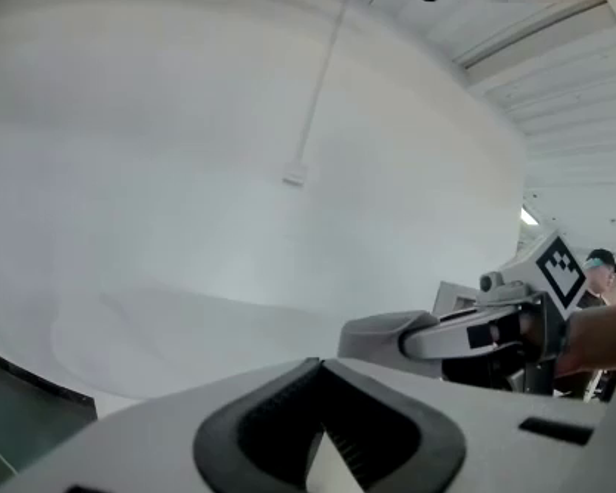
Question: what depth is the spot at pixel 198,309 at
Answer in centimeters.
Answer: 76.5

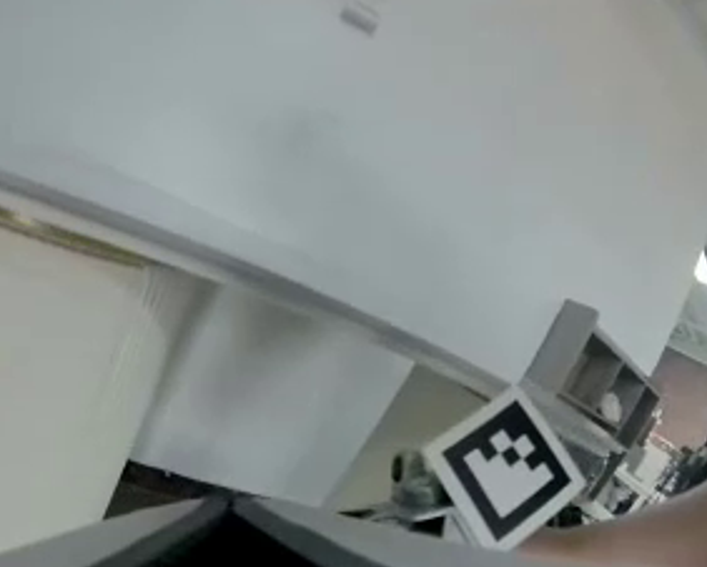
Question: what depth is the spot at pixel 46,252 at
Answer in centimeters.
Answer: 23.5

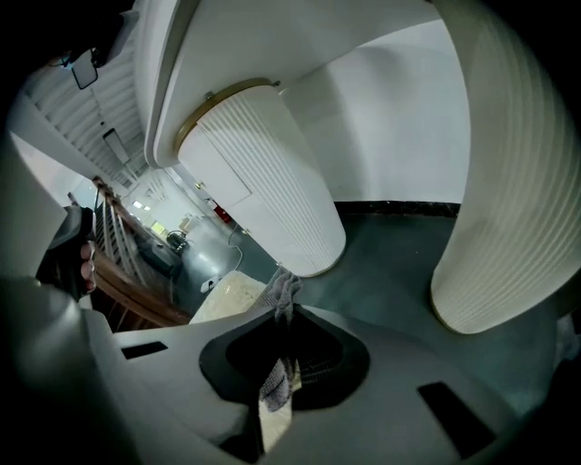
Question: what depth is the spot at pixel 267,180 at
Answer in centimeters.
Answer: 35.0

